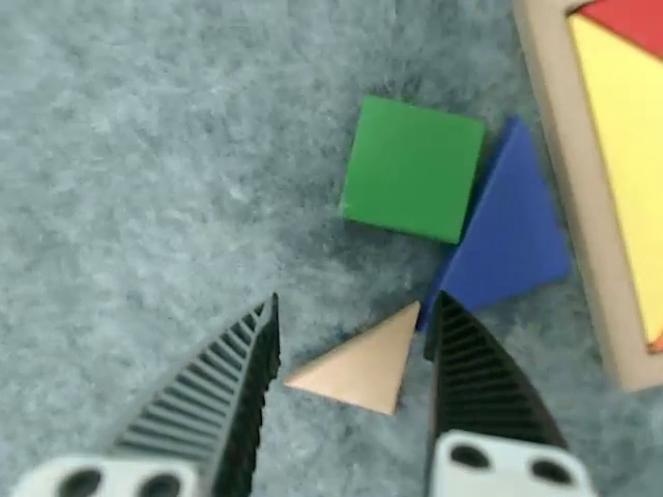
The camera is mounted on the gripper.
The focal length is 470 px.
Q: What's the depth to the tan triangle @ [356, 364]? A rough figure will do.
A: That's 0.14 metres.
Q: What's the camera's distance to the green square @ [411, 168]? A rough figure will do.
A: The depth is 0.13 metres.
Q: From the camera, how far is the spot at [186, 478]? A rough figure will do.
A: Around 0.07 metres.
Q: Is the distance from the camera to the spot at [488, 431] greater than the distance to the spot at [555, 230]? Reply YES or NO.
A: NO
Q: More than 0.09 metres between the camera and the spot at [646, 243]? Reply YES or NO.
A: YES
